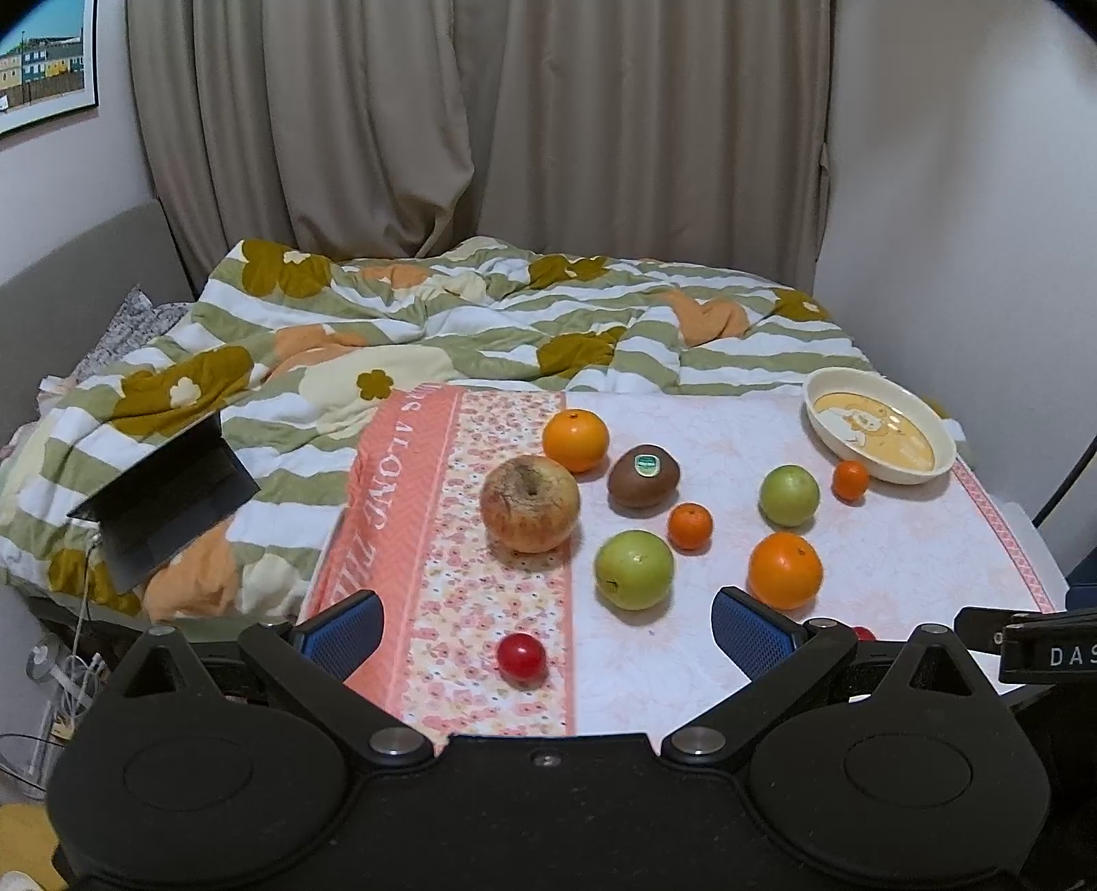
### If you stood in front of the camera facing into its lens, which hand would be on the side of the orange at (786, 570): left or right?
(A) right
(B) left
(B)

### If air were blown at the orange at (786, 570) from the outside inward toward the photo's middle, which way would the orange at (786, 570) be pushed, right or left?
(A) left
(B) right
(A)

